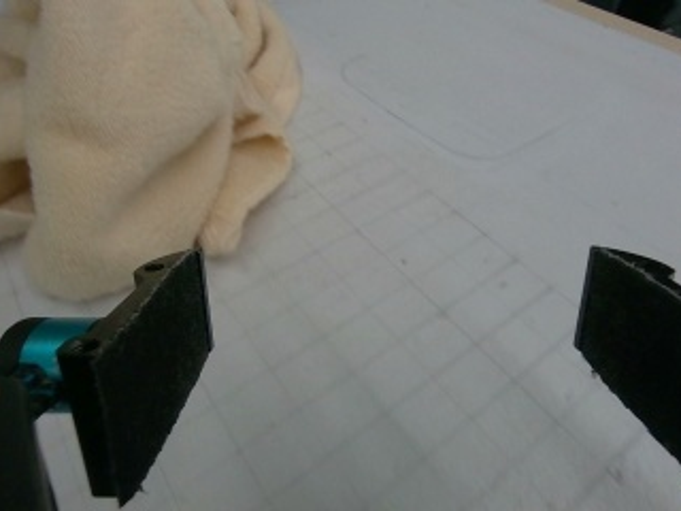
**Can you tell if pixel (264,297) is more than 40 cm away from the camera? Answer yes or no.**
No.

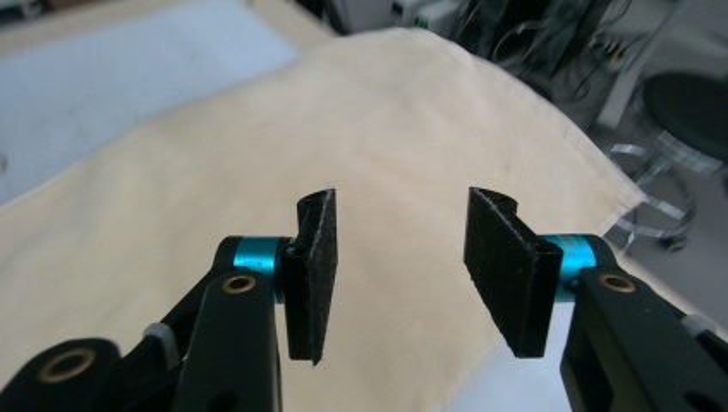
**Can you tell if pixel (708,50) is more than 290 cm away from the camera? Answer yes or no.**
No.

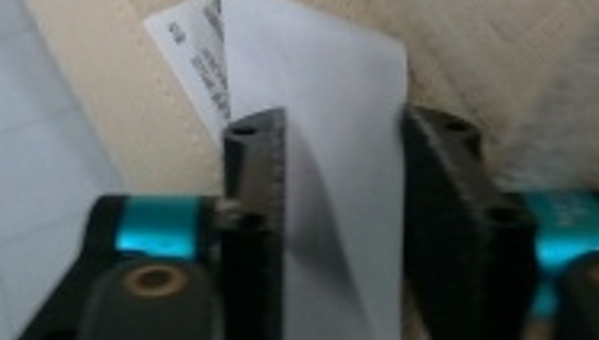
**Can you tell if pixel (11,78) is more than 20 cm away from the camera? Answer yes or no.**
No.

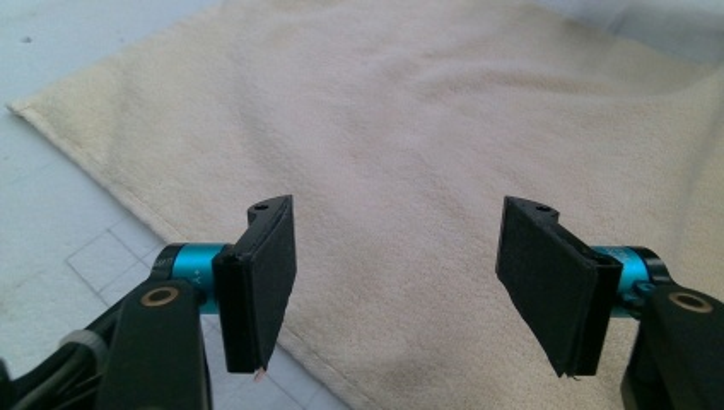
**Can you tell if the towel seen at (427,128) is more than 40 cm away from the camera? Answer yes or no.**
No.

